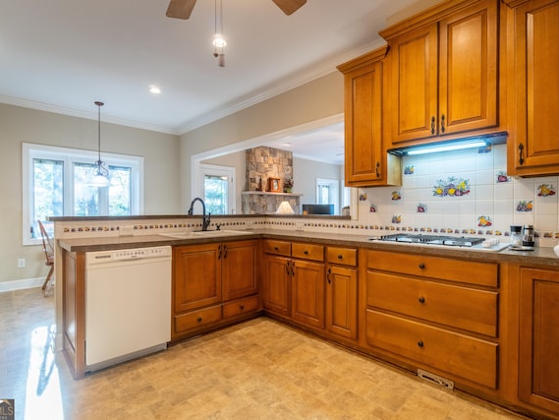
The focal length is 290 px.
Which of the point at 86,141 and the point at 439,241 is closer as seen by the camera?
the point at 439,241

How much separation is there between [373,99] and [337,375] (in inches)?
84.1

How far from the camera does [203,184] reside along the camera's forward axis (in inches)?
231

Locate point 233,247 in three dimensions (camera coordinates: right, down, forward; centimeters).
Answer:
(-46, 37, 280)

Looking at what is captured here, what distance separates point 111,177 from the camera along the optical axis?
16.8 ft

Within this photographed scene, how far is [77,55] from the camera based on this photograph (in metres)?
2.89

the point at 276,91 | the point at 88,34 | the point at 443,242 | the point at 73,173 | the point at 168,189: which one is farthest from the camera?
the point at 168,189

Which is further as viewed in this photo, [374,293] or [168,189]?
[168,189]

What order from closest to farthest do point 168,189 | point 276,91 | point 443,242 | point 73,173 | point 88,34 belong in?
1. point 443,242
2. point 88,34
3. point 276,91
4. point 73,173
5. point 168,189

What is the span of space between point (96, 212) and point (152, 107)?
212 centimetres

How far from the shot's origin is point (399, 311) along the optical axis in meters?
2.05

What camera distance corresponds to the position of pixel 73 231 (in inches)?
89.4

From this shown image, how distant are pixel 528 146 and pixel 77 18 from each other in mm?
3440

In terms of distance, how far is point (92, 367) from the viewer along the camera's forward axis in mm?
1975

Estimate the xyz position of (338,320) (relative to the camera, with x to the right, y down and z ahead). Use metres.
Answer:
(0.48, 0.91, 2.40)

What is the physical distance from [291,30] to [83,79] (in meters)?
2.66

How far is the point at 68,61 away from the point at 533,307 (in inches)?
175

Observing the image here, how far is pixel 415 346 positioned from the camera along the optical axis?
1983 millimetres

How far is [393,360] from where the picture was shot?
213 centimetres

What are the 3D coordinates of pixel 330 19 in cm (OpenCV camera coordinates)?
(42, -161, 243)

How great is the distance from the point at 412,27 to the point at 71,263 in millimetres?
3054

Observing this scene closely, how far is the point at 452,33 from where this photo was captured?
6.63 feet

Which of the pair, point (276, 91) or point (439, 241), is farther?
point (276, 91)
